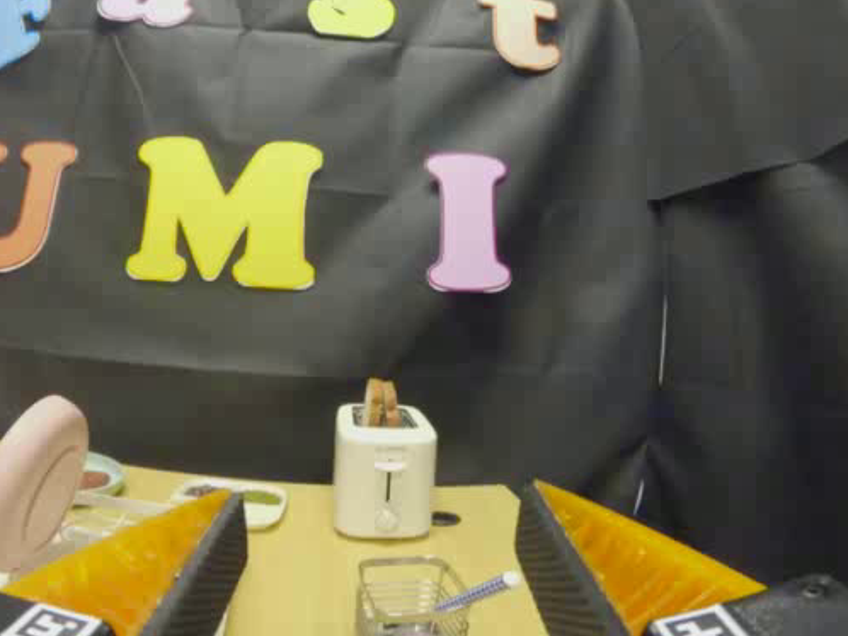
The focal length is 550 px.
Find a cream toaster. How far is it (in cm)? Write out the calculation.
Location: (383, 473)
Edges: (334, 470), (435, 474)
Size in the image = sqrt((435 - 334)^2 + (474 - 470)^2) = 101 px
Actual size ≈ 11.8 cm
Distance = focal length * actual size / size in the image = 550 * 11.8 / 101 = 64.3 cm
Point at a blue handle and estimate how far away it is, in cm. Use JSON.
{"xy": [477, 592], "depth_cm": 29.6}
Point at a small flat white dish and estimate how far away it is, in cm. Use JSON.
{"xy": [269, 514], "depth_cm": 62.3}
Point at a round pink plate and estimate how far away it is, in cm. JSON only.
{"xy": [28, 485], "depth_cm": 32.9}
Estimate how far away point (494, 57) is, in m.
1.003
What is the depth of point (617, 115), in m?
1.005
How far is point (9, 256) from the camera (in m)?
0.823
